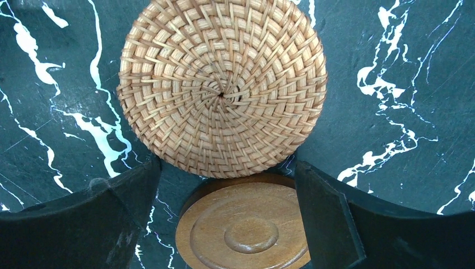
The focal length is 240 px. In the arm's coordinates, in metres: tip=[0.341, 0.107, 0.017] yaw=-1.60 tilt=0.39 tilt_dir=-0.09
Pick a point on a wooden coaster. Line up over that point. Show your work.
Wooden coaster: at (243, 230)
Going straight down, the gripper lands at: (225, 165)
Error right in the image ≈ 0.012 m
Error up in the image ≈ -0.057 m
Image right, in the arm's axes = (cos(yaw), sin(yaw)) = (cos(-1.60), sin(-1.60)) = (-0.029, -1.000)
Image up, in the arm's axes = (-sin(yaw), cos(yaw)) = (1.000, -0.029)
Move = error right × image right + error up × image up = 0.012 × (-0.029, -1.000) + (-0.057) × (1.000, -0.029) = (-0.057, -0.010) m
New position = tip + move = (0.341, 0.107) + (-0.057, -0.010) = (0.284, 0.097) m
Length of the move = √((-0.057)² + (-0.010)²) = 0.058 m
Lined up before moving (within 0.02 m)? 0.058 ≥ 0.02, so no
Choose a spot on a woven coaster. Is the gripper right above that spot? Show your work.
Woven coaster: at (223, 84)
Going straight down, the gripper lands at: (225, 165)
Error right in the image ≈ 0.001 m
Error up in the image ≈ 0.051 m
Image right, in the arm's axes = (cos(yaw), sin(yaw)) = (cos(-1.60), sin(-1.60)) = (-0.029, -1.000)
Image up, in the arm's axes = (-sin(yaw), cos(yaw)) = (1.000, -0.029)
Move = error right × image right + error up × image up = 0.001 × (-0.029, -1.000) + 0.051 × (1.000, -0.029) = (0.051, -0.002) m
New position = tip + move = (0.341, 0.107) + (0.051, -0.002) = (0.392, 0.105) m
Length of the move = √(0.051² + (-0.002)²) = 0.051 m
Lined up (within 0.02 m)? 0.051 ≥ 0.02, so no
